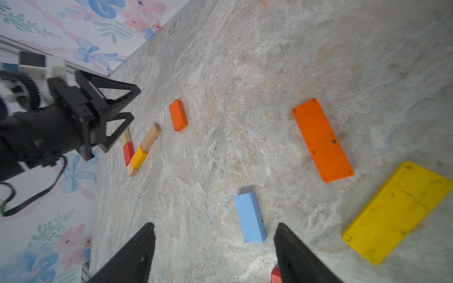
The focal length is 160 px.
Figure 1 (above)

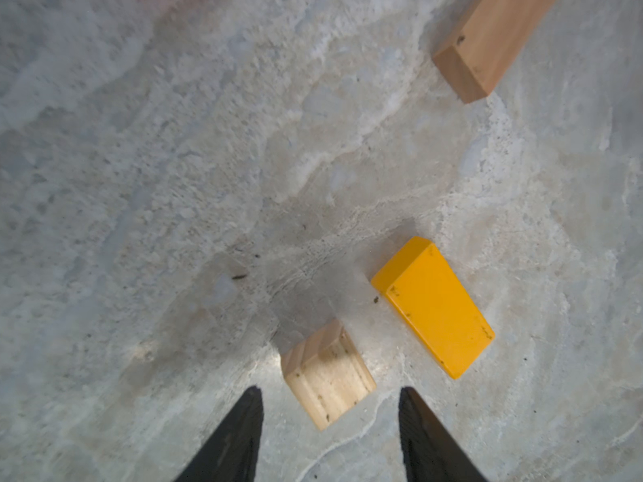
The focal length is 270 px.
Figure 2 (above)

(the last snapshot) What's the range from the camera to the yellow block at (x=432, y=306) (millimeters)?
115
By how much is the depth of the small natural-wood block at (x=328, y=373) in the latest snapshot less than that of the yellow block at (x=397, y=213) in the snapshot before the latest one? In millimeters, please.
35
